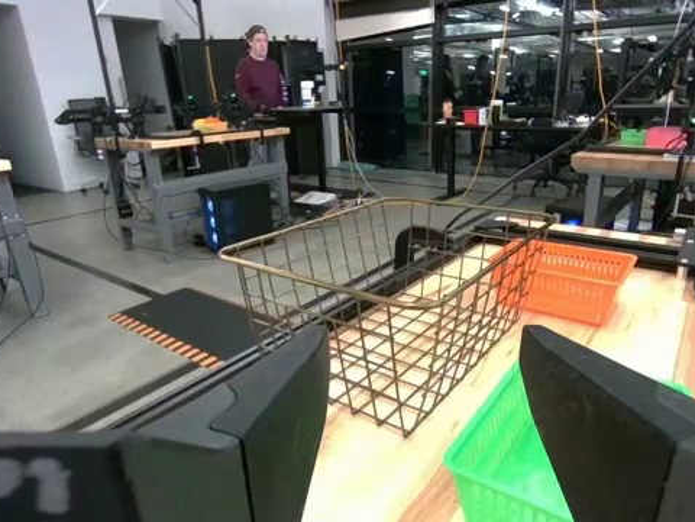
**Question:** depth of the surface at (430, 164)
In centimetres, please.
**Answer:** The camera is 482.1 cm from the surface at (430, 164).

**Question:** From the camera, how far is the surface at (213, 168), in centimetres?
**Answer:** It's about 362.0 cm away.

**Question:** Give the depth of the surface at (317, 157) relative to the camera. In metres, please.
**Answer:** 4.530 m from the camera.

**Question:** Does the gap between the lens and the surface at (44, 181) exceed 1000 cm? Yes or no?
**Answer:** No.

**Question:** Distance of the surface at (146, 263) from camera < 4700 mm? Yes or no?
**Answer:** Yes.

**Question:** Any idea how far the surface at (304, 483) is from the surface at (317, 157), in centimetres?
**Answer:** Around 456.9 cm.

